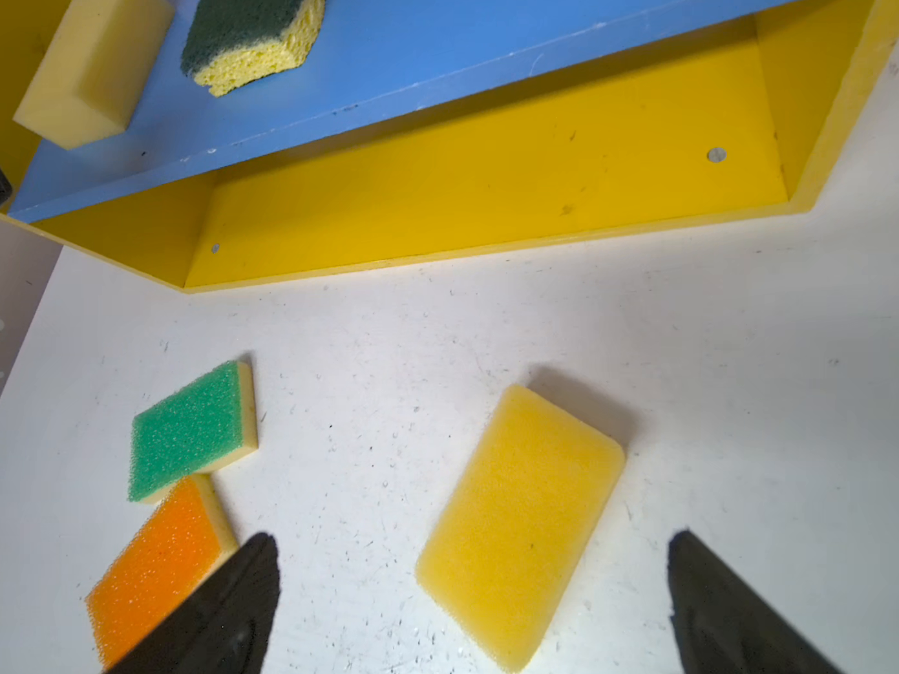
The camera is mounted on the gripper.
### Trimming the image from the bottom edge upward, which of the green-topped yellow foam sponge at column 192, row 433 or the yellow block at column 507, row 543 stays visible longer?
the green-topped yellow foam sponge

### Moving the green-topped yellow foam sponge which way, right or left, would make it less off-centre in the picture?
right

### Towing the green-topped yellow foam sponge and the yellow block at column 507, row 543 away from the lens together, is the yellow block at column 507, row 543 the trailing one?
yes

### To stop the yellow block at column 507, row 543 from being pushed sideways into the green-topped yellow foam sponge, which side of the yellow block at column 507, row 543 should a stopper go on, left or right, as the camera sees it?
left

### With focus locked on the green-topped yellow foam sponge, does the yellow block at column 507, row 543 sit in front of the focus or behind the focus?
in front of the focus

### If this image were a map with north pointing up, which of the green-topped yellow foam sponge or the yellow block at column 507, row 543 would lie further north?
the green-topped yellow foam sponge

